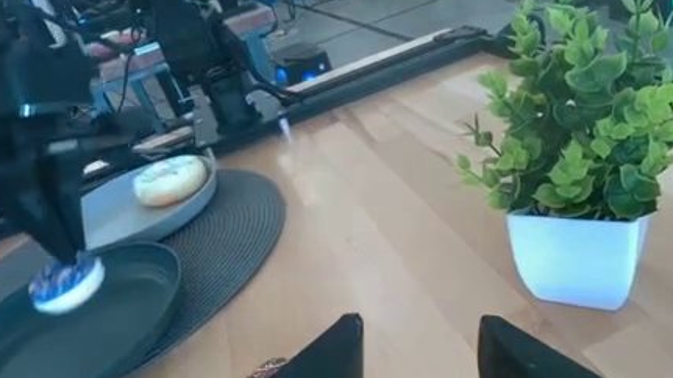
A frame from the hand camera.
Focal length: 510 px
Hit the potted plant sideways toward the nearest side edge of the frame. Which way is that, right or left? right
Pushing the potted plant from its left side in the image, would it travel toward the edge or the middle of the photo? the edge
